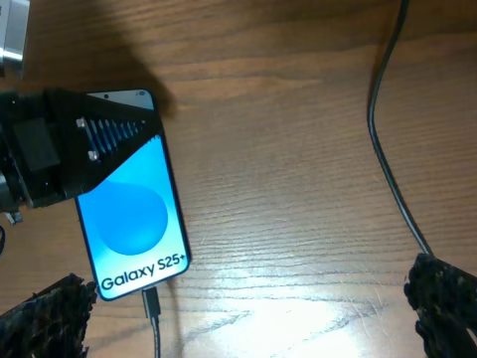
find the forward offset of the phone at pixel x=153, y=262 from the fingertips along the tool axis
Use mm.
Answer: 146
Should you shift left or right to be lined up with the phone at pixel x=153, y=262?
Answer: left
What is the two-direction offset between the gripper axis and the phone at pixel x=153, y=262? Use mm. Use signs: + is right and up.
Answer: (-70, -107)
